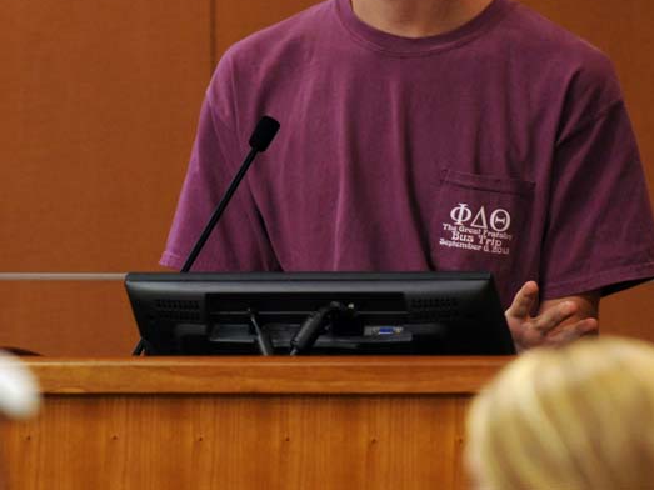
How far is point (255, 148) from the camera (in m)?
6.825
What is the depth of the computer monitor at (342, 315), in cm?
666.0
